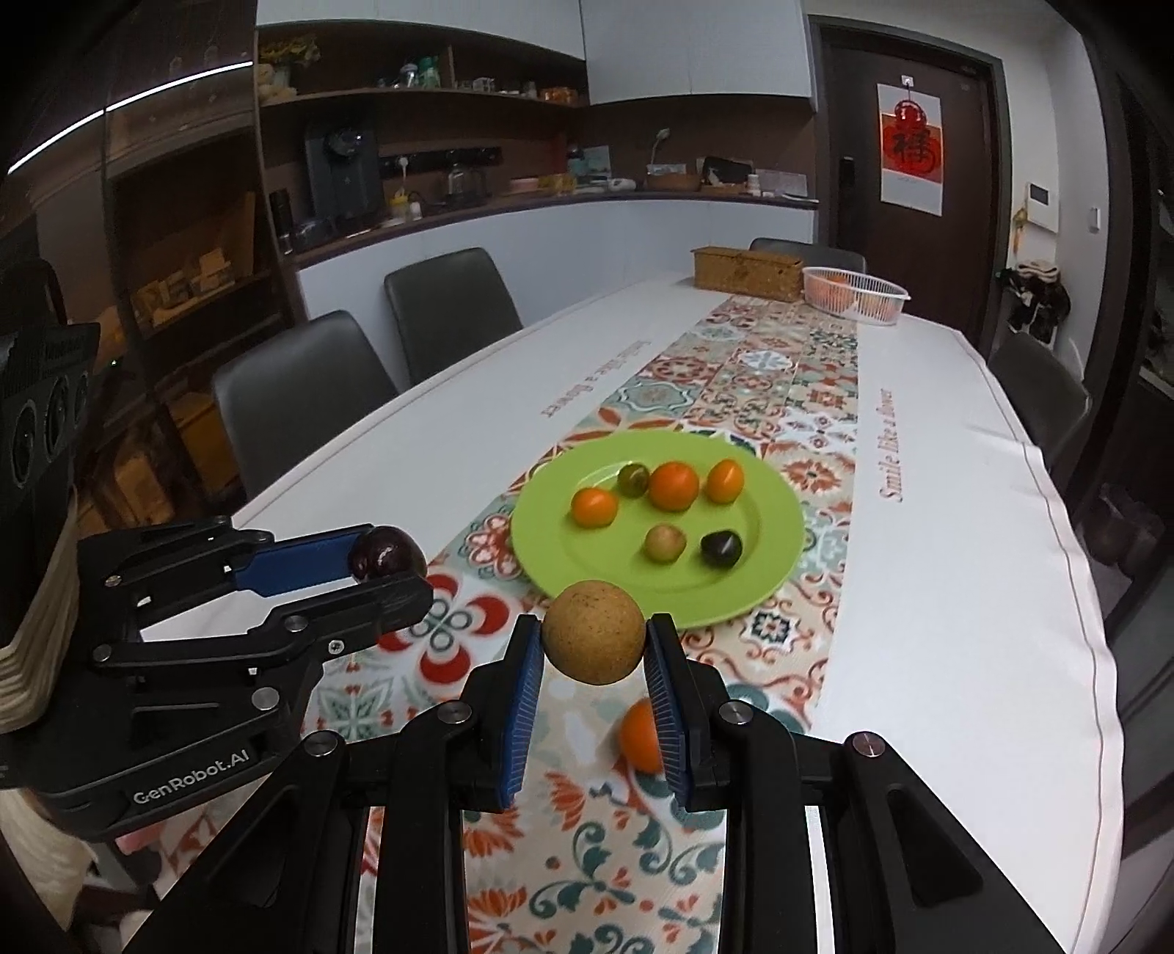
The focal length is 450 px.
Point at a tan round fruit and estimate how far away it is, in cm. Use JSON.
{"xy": [595, 641], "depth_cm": 10.5}
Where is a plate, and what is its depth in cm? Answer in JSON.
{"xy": [771, 573], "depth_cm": 27.6}
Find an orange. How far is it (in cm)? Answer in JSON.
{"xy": [639, 734], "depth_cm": 19.3}
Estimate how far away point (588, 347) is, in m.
0.679
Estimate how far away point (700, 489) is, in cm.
36.8
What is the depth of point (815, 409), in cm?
48.2
